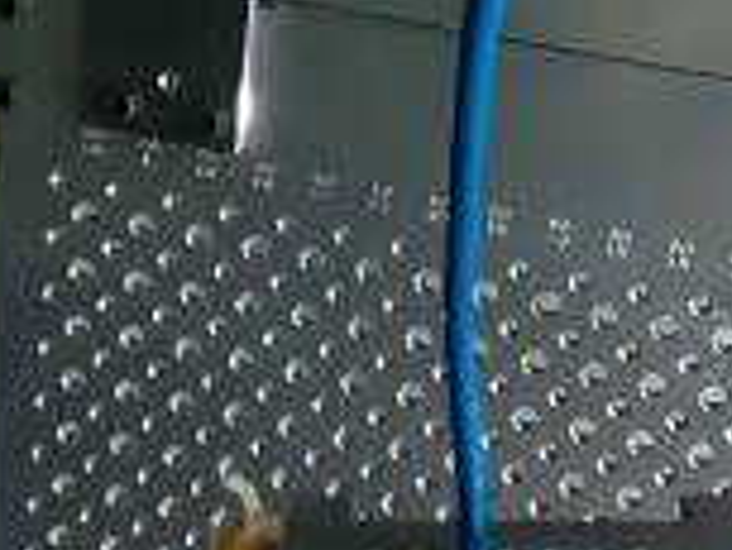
In the actual world, point 629,327 is how far from point 208,78?
(A) 10.9 cm
(B) 15.8 cm
(C) 7.5 cm
(D) 5.2 cm
(B)

How far from the camera would you say point 208,78 is?
(A) 47.7 cm
(B) 67.1 cm
(A)

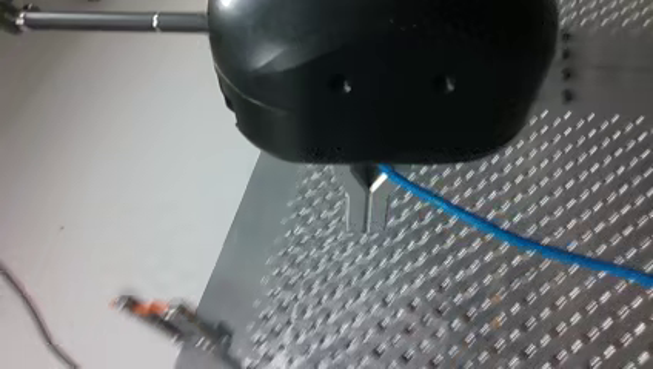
In the actual world, point 319,255 is how far from point 401,308?
(A) 15.9 cm
(B) 4.1 cm
(C) 2.1 cm
(D) 8.1 cm
(D)

How far from the camera would you say point 319,255 is?
(A) 186.0 cm
(B) 39.2 cm
(C) 85.4 cm
(B)

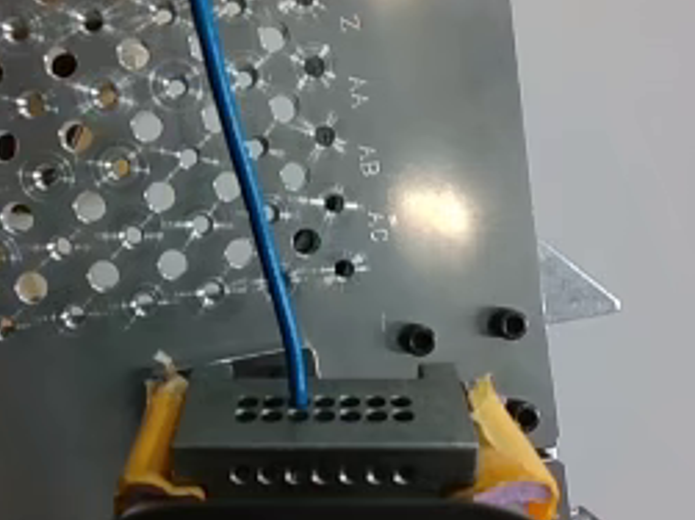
In the actual world, point 574,460 is how far from point 413,48?
(A) 8.5 cm
(B) 16.7 cm
(B)

How far from the camera would you say point 413,48 is?
(A) 15.4 cm
(B) 25.1 cm
(B)

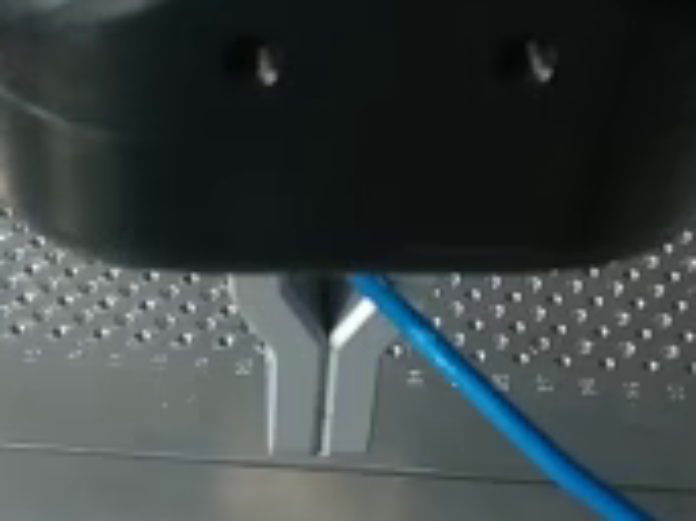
In the actual world, point 531,384 is how far from point 140,417?
(A) 34.2 cm
(B) 122.1 cm
(C) 18.1 cm
(D) 64.7 cm
(C)

How far from the camera would you say point 600,421 is?
(A) 116.2 cm
(B) 56.9 cm
(C) 81.3 cm
(D) 39.8 cm
(B)

